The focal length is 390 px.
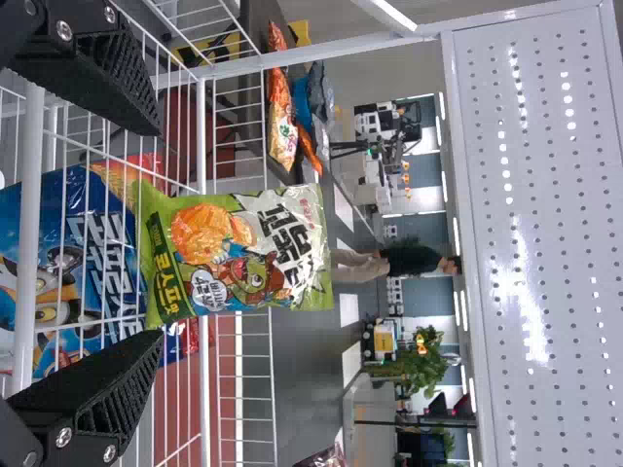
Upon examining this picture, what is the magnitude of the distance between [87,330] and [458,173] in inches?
18.78

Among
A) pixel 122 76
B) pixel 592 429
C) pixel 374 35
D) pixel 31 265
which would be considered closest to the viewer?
pixel 122 76

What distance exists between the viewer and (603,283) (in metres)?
0.412

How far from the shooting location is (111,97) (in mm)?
128

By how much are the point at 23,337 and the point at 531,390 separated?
0.486 metres

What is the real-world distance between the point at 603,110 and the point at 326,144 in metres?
1.483

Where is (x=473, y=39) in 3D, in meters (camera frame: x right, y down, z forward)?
(0.198, -0.241, 0.477)

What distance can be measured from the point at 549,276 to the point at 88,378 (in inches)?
17.82

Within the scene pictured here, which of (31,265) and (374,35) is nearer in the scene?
(31,265)

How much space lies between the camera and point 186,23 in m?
2.125

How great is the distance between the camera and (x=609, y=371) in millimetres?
403

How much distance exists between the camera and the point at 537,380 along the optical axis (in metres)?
0.417

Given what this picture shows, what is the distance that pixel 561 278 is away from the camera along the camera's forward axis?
42.2 cm

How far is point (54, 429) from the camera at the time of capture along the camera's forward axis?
89 mm

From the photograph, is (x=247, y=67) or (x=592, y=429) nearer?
(x=592, y=429)

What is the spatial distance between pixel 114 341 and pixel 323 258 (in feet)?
0.899

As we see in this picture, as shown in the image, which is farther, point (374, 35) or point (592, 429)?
point (374, 35)

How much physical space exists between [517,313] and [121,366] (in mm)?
425

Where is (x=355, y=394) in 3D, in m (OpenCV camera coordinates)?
(0.570, 2.344, 5.467)

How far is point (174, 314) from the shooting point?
40.4 centimetres

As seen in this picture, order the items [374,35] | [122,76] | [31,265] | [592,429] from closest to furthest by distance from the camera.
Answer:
[122,76] → [31,265] → [592,429] → [374,35]

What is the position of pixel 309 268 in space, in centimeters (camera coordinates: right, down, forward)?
(-0.8, 4.6, 47.5)

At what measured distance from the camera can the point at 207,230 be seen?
423mm
